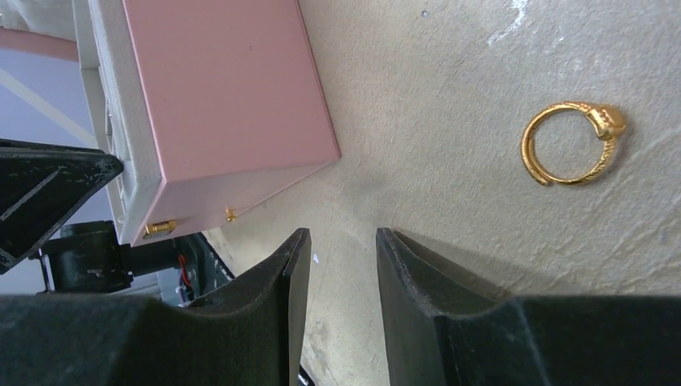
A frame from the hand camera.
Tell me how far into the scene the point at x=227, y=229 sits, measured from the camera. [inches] Depth: 12.9in.
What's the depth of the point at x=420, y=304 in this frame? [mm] Estimated at 69mm.
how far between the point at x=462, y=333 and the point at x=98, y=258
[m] About 0.460m, straight-line.
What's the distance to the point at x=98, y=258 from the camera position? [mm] The depth is 392mm.
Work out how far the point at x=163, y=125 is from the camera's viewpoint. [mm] I'd estimate 123mm.
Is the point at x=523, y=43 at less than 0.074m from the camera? No
